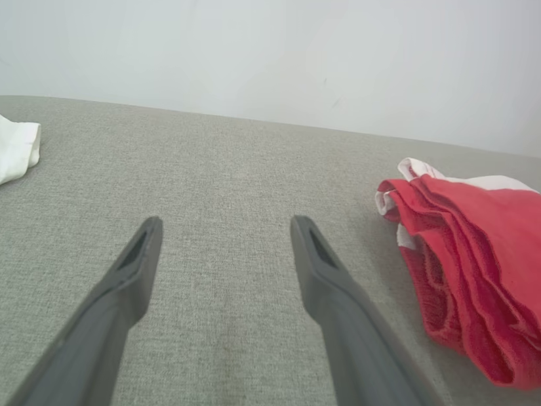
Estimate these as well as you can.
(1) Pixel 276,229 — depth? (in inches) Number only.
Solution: 9.7
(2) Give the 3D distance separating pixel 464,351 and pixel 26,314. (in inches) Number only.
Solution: 9.9
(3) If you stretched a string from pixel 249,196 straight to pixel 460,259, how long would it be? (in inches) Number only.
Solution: 6.0
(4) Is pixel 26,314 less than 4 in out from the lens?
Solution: no
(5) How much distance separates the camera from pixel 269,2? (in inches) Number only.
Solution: 20.5
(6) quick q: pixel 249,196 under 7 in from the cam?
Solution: no
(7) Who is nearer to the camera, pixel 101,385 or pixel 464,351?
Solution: pixel 101,385
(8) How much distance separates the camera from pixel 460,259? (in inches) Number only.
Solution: 7.8
